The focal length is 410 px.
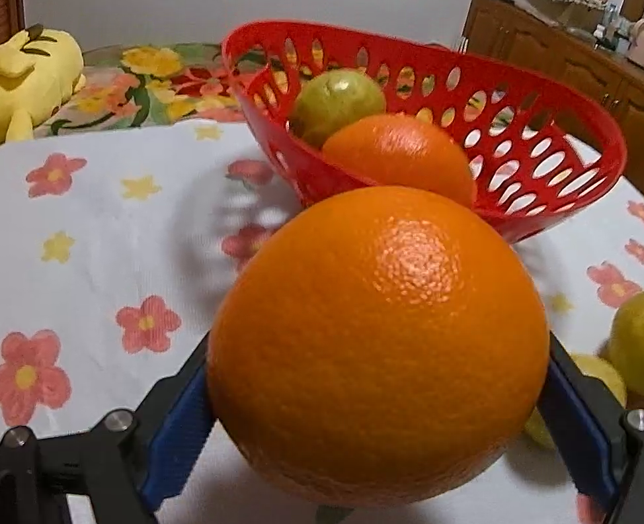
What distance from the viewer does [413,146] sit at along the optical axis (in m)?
0.197

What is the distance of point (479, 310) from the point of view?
7.2 centimetres

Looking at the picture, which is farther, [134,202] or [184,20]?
[184,20]

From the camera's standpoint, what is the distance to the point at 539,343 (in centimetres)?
7.8

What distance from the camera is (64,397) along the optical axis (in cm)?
15.9

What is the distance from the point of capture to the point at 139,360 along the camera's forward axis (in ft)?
0.595

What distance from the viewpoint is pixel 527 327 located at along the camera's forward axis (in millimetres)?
76

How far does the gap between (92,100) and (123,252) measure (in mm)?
871

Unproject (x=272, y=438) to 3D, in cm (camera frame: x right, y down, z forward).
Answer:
(-1.0, 3.4, 7.4)

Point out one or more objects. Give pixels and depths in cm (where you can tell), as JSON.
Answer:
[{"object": "green fruit", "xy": [337, 102], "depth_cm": 23.5}, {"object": "table", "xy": [76, 248], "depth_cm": 22.2}, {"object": "yellow plush toy", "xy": [23, 76]}]

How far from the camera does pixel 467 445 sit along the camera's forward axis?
70 millimetres

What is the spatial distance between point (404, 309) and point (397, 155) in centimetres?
14.0

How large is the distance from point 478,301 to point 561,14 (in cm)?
193.0

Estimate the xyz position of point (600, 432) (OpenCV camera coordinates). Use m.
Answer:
(0.056, 0.037, 0.064)

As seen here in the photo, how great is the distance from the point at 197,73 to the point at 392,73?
0.939m

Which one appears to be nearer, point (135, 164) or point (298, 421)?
point (298, 421)

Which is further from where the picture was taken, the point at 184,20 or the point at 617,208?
the point at 184,20

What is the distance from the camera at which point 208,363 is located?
89mm
